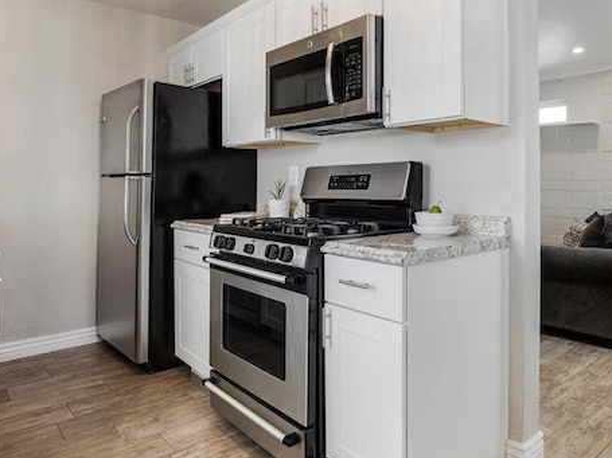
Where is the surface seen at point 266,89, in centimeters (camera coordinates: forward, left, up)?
(258, 21, 76)

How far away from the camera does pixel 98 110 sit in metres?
3.63

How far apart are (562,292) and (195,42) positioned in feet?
10.6

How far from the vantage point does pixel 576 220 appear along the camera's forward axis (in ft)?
16.8

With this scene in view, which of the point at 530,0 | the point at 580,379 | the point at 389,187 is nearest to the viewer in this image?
the point at 530,0

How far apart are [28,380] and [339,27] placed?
8.85ft

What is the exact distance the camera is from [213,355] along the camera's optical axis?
2462mm

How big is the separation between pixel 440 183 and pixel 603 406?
1.51 metres

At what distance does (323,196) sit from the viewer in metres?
2.67

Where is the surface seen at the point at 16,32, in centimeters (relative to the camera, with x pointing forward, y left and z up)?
(331, 195, 134)

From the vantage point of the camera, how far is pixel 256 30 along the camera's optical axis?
2740 millimetres

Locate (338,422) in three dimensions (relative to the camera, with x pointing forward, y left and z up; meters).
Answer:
(1.82, -0.12, -0.71)

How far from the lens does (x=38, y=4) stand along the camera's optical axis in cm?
336

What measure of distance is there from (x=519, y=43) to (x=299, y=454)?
183cm

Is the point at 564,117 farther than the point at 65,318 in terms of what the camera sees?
Yes

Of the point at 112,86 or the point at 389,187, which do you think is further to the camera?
the point at 112,86

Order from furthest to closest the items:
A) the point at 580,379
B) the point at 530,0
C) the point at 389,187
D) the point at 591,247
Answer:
the point at 591,247 > the point at 580,379 > the point at 389,187 > the point at 530,0

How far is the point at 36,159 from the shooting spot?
3.43 meters

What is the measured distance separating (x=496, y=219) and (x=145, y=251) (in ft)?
6.76

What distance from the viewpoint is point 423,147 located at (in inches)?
87.8

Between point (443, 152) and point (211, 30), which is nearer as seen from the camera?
point (443, 152)

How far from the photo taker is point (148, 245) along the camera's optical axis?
3004mm

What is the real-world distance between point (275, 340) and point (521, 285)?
3.35ft
